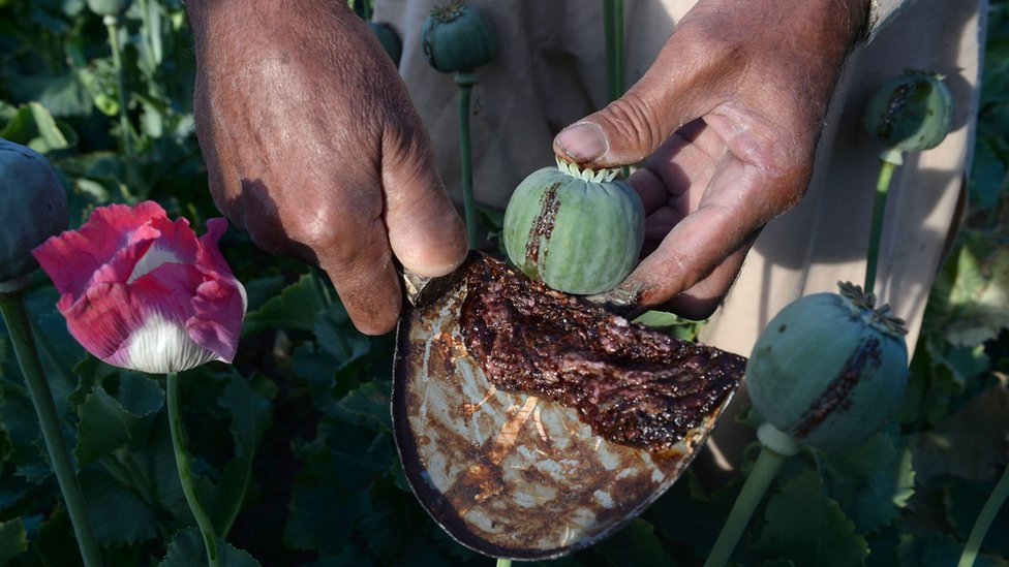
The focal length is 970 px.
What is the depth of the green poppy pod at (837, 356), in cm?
25.6
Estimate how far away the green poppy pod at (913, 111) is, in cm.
40.7
